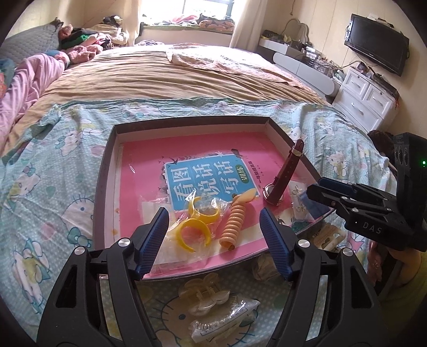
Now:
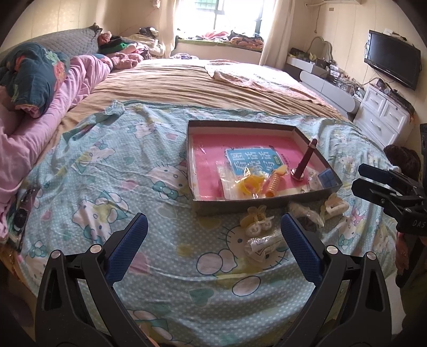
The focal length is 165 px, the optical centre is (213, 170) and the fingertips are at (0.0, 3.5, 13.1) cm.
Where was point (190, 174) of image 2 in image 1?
[105, 216]
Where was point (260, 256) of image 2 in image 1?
[210, 343]
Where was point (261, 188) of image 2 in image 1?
[213, 234]
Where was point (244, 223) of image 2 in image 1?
[185, 298]
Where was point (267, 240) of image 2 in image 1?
[217, 327]
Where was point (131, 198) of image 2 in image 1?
[51, 252]
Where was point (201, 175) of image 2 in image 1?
[125, 214]
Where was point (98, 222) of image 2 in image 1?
[28, 281]
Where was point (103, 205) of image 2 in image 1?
[29, 259]
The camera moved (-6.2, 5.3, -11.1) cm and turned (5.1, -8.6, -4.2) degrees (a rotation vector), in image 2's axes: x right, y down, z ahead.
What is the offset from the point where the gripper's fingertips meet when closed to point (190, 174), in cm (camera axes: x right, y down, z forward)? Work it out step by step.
Same point in image 1: (105, 216)
Lens distortion: too large to triangulate
Depth by eye: about 27.6 cm
Right of the camera = (x - centre x) * depth / focal length = (190 - 213) * 27.6 / 165 = -3.8 cm
Down from the camera = (y - centre y) * depth / focal length = (174 - 170) * 27.6 / 165 = 0.7 cm
Offset = (right, down, depth) - fingertips = (-3.8, 0.7, 27.6) - (0.0, 3.5, 13.1) = (-3.8, -2.8, 14.5) cm
If I closed now, would that point be between the fingertips? no
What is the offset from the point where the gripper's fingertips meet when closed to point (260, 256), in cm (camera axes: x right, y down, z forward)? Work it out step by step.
Same point in image 1: (210, 343)
Lens distortion: too large to triangulate
Depth by eye: about 18.2 cm
Right of the camera: about 6.0 cm
Down from the camera: about 10.9 cm
Offset = (right, down, depth) - fingertips = (6.0, 10.9, 18.2) - (0.0, 3.5, 13.1) = (6.0, 7.4, 5.1) cm
If I closed now, would that point be between the fingertips? no
